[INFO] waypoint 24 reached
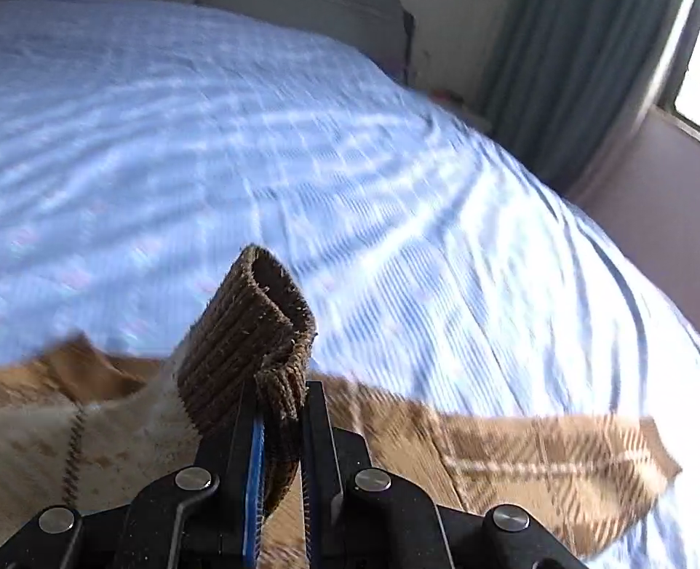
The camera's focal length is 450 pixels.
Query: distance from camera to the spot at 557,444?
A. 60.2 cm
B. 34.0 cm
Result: B.
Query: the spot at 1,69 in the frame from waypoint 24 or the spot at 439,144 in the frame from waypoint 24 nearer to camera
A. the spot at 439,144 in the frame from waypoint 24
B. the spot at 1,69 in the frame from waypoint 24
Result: B.
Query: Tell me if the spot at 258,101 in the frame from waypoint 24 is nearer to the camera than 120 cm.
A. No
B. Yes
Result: B.
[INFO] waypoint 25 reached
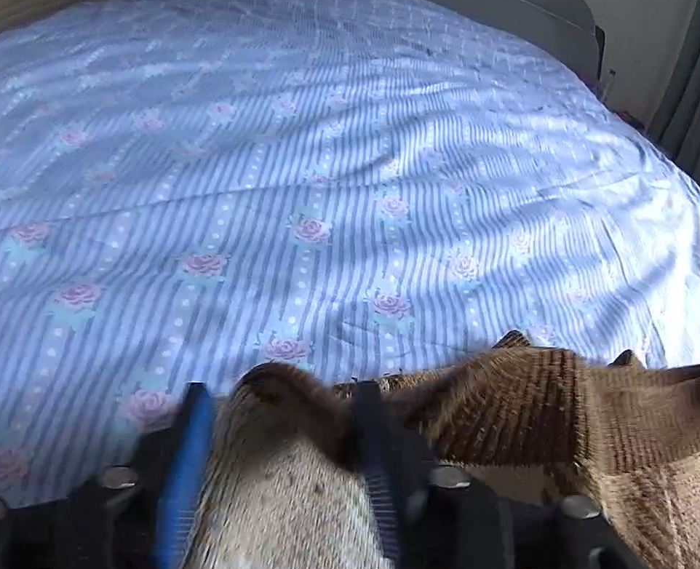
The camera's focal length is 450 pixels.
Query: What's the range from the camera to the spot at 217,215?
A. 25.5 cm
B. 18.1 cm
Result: A.
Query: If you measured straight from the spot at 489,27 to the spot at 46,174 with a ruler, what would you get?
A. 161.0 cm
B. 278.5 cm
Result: A.
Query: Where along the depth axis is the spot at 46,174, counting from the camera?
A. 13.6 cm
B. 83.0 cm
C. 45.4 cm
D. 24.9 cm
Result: D.
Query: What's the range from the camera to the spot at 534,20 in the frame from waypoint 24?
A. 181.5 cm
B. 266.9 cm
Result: A.
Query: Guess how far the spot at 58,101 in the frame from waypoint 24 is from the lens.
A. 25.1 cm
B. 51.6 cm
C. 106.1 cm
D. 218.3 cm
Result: B.
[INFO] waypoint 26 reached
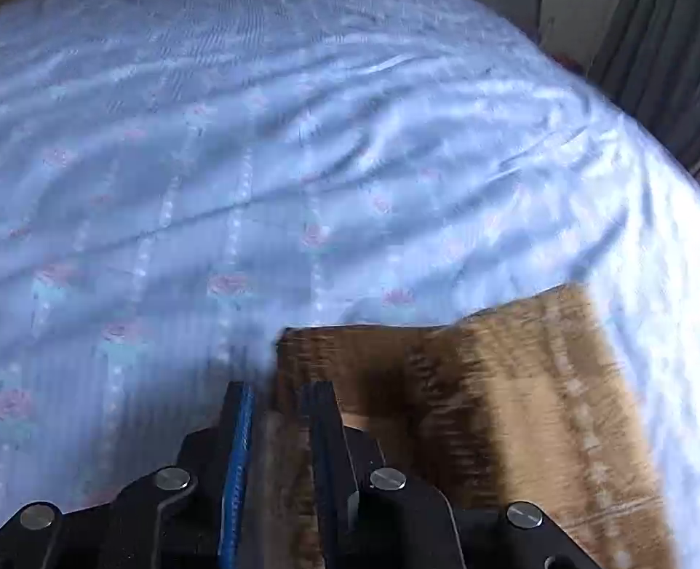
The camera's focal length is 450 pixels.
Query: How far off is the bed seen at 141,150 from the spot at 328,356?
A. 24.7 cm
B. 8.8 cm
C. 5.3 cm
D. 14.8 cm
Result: A.
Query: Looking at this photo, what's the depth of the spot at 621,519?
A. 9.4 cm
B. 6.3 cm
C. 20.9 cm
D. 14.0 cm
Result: D.
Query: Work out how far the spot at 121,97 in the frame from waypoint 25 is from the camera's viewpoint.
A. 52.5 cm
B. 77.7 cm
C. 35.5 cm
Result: C.
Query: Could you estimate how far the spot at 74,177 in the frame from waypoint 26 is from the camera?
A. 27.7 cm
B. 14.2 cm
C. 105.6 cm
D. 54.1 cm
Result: A.
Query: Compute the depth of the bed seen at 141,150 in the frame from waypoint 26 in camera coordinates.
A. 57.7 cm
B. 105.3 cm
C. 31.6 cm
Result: C.
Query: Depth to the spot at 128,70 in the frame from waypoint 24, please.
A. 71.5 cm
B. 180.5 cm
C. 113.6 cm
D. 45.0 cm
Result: A.
